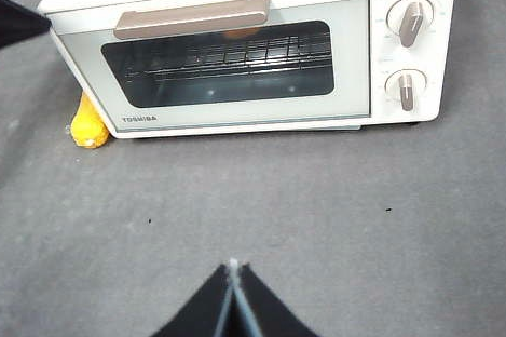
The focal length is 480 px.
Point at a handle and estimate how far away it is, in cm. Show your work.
Pixel: (246, 12)
Endpoints: (115, 28), (268, 9)
Span in the image = sqrt((268 - 115)^2 + (28 - 9)^2) = 154 px
Physical span: about 13.1 cm
Depth = focal length * physical span / span in the image = 480 * 13.1 / 154 = 40.8 cm
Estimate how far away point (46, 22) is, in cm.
43.4
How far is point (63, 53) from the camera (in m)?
0.47
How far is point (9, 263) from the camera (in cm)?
52.4
